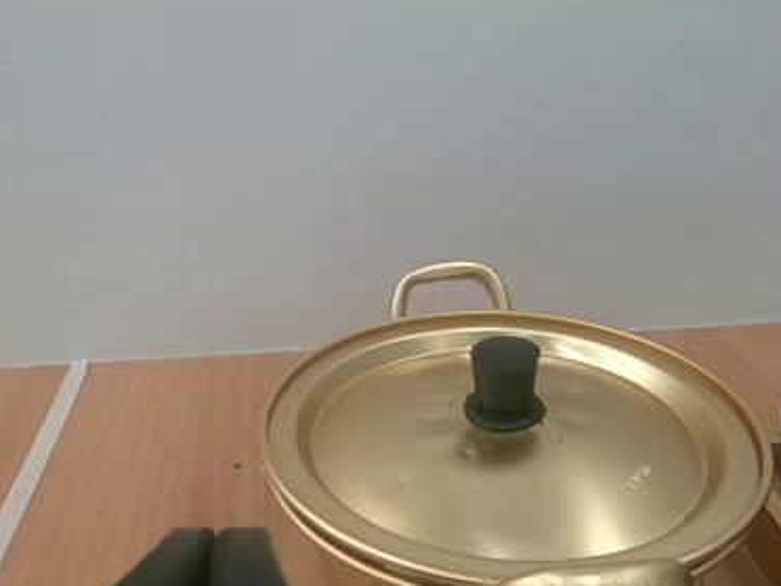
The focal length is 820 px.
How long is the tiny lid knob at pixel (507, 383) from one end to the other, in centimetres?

3.3 cm.

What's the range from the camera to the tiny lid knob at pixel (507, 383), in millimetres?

273 mm.

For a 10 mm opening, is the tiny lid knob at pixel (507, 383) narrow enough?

No.

